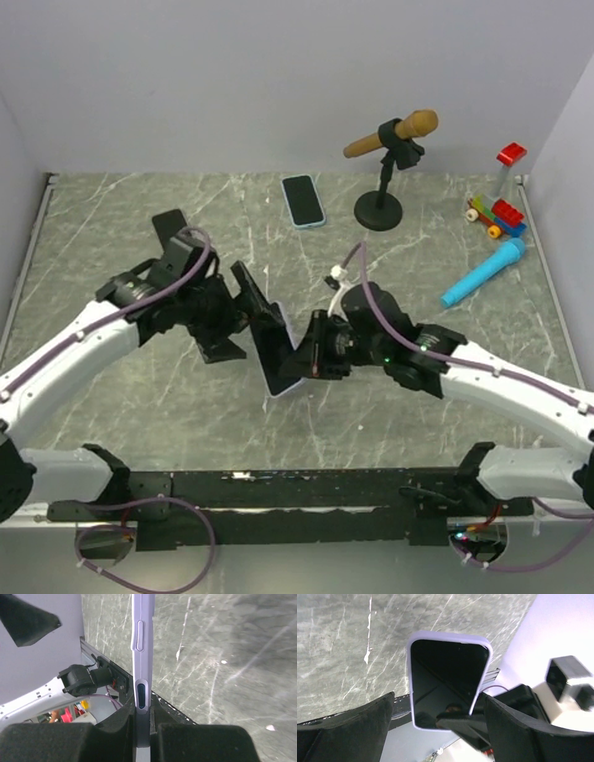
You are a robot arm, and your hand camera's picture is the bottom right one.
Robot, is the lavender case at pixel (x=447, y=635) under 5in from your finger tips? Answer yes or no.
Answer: yes
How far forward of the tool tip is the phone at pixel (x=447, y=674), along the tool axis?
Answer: Something like 0.5in.
